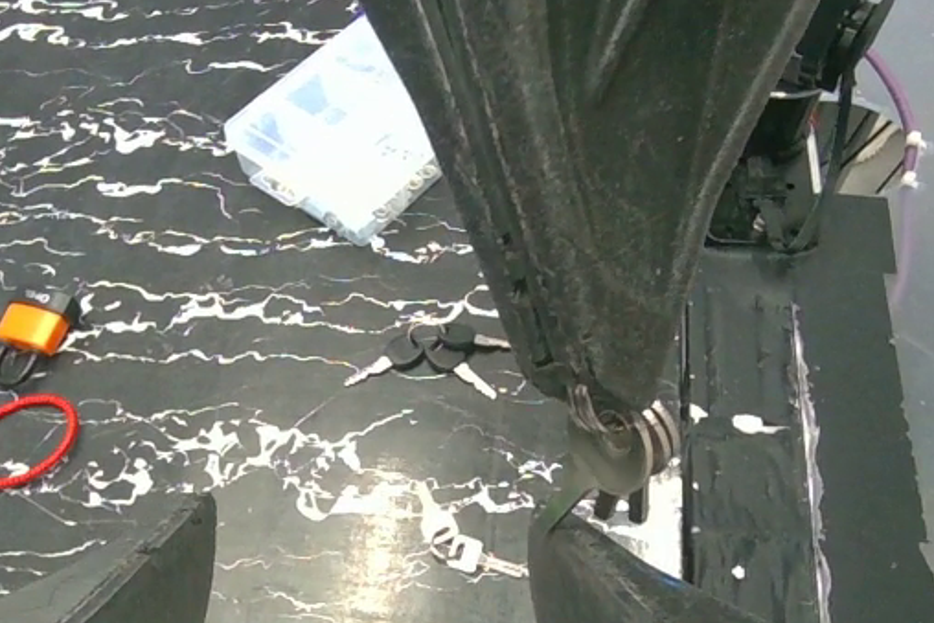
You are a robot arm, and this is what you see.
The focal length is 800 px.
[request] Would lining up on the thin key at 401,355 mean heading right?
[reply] yes
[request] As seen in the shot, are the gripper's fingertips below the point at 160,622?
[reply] no
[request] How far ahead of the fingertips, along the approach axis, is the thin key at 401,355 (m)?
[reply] ~0.271 metres
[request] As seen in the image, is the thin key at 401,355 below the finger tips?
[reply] no
